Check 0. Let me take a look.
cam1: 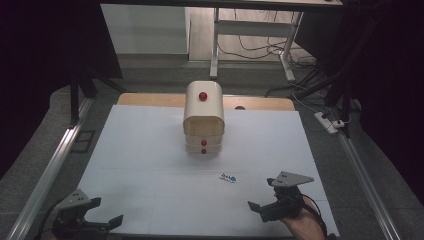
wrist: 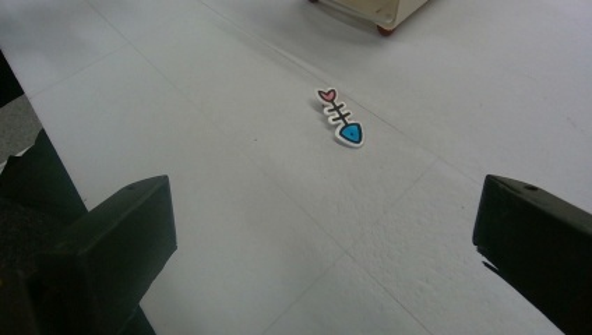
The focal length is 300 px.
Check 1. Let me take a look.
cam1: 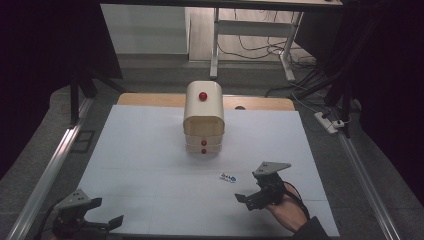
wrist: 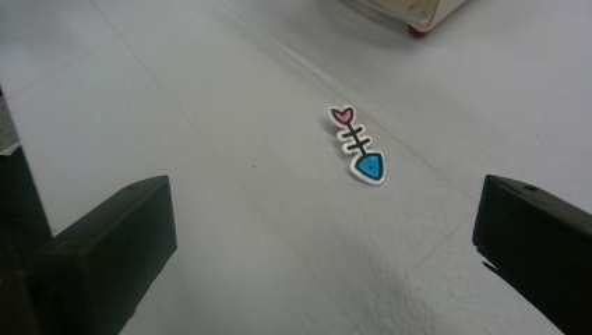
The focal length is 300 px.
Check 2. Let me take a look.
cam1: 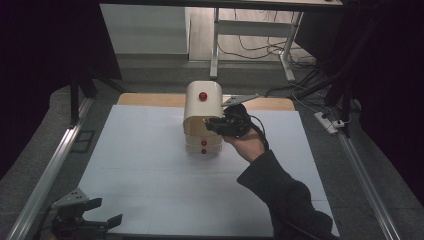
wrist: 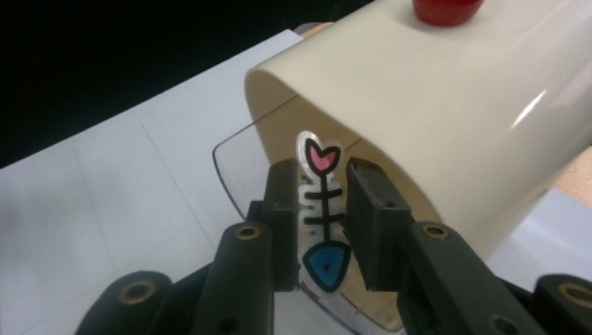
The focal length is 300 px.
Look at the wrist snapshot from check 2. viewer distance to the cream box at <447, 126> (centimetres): 10.7
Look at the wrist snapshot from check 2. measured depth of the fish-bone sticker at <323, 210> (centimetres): 8.8
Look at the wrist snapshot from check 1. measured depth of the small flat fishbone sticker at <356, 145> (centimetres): 18.5
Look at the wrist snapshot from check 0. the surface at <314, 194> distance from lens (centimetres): 20.3
